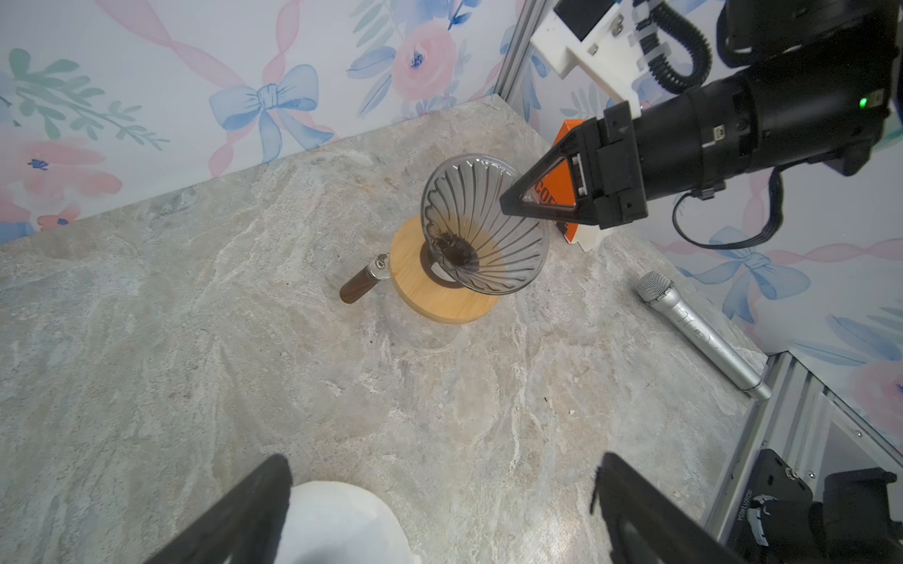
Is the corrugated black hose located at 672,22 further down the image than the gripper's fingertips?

no

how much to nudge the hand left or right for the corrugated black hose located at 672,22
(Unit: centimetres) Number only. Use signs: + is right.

+14.7

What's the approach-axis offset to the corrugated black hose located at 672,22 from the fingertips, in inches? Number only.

7.3

